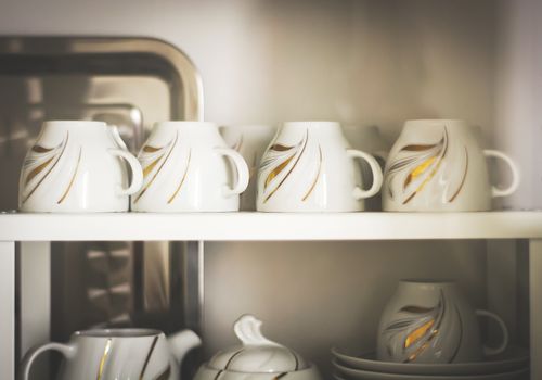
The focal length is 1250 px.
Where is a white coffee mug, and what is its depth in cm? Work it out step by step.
Location: (441, 169)
Edge pixels: (386, 167), (518, 173)
Apparent size = sqrt((518 - 386)^2 + (173 - 167)^2) = 132 px
Physical size: about 11.2 cm
Distance from the camera = focal length * physical size / apparent size = 1250 * 11.2 / 132 = 106.1 cm
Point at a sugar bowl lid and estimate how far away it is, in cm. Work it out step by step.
Location: (256, 352)
Edge pixels: (218, 352), (306, 362)
Apparent size = sqrt((306 - 218)^2 + (362 - 352)^2) = 89 px
Physical size: about 7.5 cm
Distance from the camera = focal length * physical size / apparent size = 1250 * 7.5 / 89 = 105.3 cm
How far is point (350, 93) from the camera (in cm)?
121.9
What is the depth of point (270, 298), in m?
1.22
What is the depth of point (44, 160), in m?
1.05
